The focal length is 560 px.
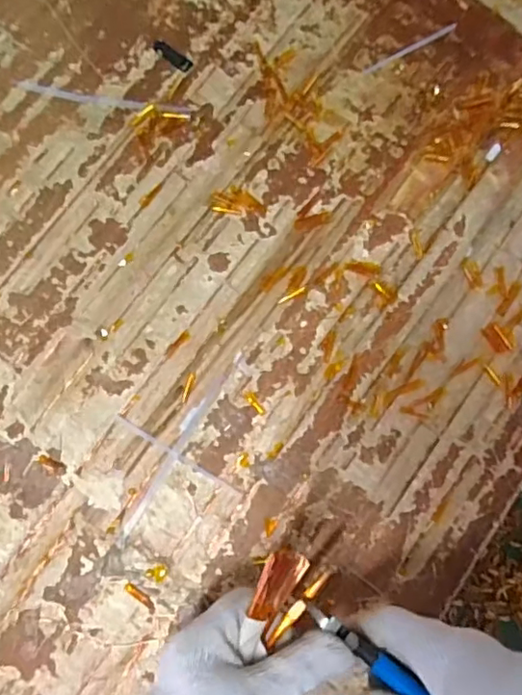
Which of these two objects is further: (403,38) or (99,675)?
(403,38)

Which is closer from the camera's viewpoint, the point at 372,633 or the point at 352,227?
the point at 372,633

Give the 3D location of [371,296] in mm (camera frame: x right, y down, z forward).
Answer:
(89, -41, 449)

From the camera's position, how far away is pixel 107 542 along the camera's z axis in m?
0.415

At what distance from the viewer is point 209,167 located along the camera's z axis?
1.534 feet

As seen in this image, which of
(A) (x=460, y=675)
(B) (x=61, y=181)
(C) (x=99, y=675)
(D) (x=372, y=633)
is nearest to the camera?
(A) (x=460, y=675)

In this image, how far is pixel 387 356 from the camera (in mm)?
441

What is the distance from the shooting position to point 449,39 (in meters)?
0.491

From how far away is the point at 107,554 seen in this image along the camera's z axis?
413 millimetres

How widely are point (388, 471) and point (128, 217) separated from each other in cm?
29.0

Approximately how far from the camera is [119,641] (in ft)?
1.328

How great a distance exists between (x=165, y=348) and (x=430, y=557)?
256mm

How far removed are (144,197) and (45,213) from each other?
8.2cm

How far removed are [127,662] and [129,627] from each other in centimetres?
2.5

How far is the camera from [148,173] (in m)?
0.465

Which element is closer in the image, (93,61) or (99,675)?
(99,675)

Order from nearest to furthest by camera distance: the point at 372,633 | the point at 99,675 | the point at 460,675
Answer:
the point at 460,675 < the point at 372,633 < the point at 99,675

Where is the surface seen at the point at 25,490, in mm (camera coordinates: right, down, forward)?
(-178, 108, 422)

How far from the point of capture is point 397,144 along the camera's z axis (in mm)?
474

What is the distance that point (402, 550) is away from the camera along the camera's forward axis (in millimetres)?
416

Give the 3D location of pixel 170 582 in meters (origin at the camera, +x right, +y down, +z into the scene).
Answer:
(-0.066, 0.172, 0.409)

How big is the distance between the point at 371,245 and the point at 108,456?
26.8cm

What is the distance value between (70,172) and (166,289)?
12.8 centimetres
